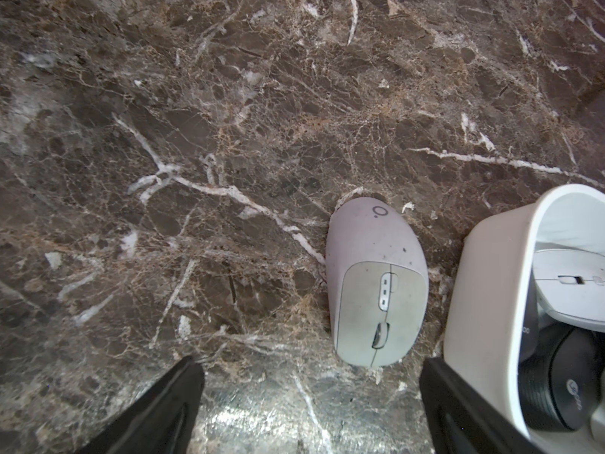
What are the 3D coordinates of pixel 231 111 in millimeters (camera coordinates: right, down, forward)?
(-51, -79, 186)

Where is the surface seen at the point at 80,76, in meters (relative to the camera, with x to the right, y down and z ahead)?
(-0.143, -0.091, 0.169)

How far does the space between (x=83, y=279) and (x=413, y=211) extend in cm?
23.0

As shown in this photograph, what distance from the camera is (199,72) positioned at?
185 mm

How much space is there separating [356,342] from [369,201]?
9.0 cm

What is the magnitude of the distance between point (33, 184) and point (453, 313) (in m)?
0.289

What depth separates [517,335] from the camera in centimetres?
13.3

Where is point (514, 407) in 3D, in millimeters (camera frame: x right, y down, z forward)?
(110, 87, 127)

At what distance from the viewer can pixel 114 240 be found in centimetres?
16.1

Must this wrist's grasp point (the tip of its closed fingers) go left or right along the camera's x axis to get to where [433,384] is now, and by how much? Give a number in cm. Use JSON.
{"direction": "right", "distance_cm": 4.5}

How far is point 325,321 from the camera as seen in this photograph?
18.0 centimetres

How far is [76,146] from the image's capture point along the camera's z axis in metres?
0.163

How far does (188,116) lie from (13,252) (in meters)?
0.125

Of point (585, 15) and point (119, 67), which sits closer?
point (119, 67)

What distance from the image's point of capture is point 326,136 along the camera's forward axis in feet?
0.652

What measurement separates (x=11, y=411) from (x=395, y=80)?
1.076ft

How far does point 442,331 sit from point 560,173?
202mm

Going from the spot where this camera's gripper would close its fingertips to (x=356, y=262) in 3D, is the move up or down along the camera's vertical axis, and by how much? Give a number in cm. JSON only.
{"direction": "up", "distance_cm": 2.9}

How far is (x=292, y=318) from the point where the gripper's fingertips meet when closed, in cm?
8.2

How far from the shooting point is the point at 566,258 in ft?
0.654

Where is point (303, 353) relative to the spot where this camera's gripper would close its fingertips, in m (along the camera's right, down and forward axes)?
(-0.003, 0.031, 0.079)

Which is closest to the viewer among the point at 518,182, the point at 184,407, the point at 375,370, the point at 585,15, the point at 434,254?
the point at 184,407

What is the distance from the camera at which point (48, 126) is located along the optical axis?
0.162m

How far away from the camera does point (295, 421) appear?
0.167m

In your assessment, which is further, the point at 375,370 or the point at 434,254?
the point at 434,254

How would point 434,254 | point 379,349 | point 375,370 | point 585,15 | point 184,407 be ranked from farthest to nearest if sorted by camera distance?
point 585,15
point 434,254
point 375,370
point 379,349
point 184,407
